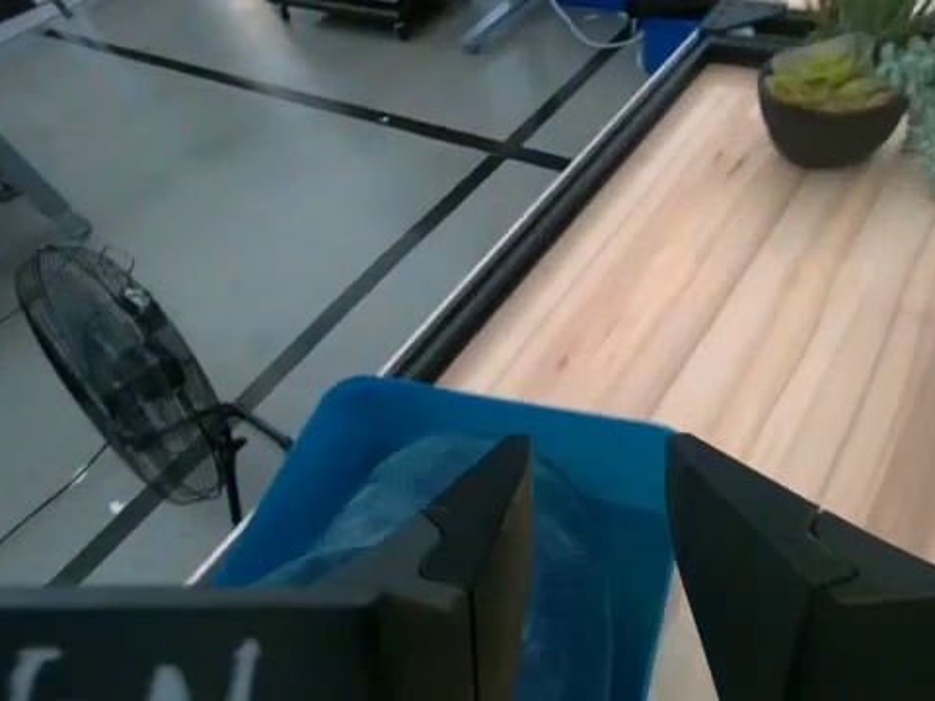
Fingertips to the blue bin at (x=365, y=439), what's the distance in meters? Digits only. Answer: 0.256
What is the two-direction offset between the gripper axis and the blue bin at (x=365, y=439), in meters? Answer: 0.108 left, 0.103 down
